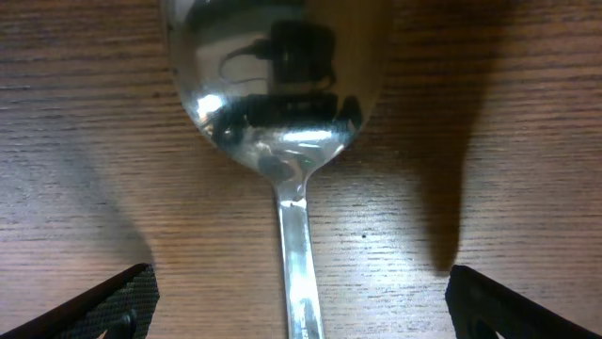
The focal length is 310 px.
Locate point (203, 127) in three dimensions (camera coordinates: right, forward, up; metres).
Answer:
(-0.022, 0.069, 0.009)

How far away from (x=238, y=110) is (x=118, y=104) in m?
0.033

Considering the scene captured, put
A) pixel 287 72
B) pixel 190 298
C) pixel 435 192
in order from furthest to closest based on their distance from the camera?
pixel 190 298, pixel 435 192, pixel 287 72

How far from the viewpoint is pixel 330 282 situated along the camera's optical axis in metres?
0.103

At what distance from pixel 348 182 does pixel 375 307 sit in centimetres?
5.4

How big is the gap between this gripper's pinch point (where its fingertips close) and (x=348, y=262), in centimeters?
1.7

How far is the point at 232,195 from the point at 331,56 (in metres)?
0.046

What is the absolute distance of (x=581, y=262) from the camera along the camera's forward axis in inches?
3.81

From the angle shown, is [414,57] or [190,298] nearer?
[414,57]

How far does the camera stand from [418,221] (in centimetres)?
9.0

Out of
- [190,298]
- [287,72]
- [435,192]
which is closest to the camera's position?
[287,72]

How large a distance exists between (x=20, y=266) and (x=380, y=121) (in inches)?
4.96

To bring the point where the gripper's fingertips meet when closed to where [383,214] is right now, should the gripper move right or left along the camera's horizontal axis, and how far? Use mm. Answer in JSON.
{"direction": "right", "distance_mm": 25}

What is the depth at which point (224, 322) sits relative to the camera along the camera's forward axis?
114 mm

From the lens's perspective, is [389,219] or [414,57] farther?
[389,219]

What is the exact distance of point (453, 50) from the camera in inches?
2.66

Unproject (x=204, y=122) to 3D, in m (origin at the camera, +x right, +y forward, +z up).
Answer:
(-0.021, 0.069, 0.010)

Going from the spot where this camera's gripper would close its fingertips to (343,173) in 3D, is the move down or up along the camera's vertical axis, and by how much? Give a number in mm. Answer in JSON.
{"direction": "up", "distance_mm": 33}

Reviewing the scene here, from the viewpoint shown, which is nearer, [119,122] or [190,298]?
[119,122]

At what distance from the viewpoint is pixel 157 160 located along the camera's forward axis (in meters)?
0.082

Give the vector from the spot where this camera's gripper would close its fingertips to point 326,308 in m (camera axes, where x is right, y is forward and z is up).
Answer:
(0.010, 0.015, -0.015)

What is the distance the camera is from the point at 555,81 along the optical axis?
70 millimetres

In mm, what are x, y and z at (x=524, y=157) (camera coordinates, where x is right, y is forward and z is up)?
(60, 80, 3)

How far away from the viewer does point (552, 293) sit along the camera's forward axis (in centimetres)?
10.4

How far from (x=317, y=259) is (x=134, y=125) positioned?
6.6 centimetres

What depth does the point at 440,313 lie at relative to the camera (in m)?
0.110

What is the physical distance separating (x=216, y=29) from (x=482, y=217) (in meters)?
0.087
